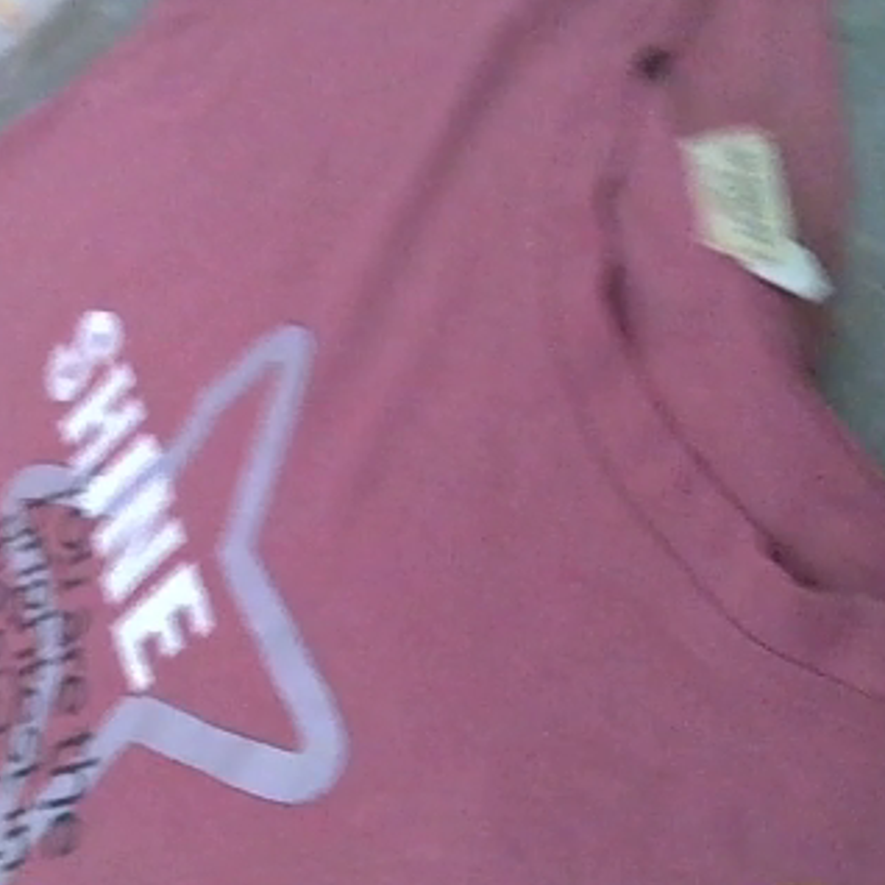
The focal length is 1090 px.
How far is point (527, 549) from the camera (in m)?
0.24
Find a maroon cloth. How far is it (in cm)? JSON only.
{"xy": [285, 541], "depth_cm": 28.6}
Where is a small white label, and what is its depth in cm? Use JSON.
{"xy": [736, 182], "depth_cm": 22.6}
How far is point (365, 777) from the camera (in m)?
0.25
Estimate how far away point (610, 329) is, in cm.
24.4
